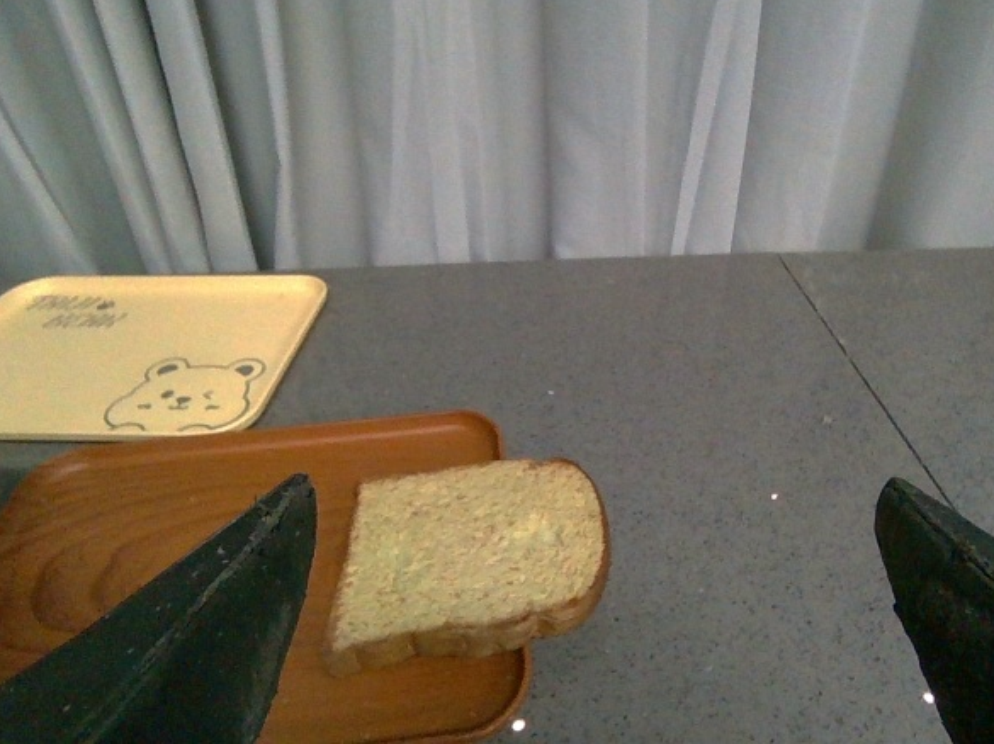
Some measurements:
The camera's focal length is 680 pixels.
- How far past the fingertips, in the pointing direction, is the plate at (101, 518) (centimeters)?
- 22.6 cm
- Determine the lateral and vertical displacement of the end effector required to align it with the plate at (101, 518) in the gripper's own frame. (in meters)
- Left: 0.279 m; down: 0.230 m
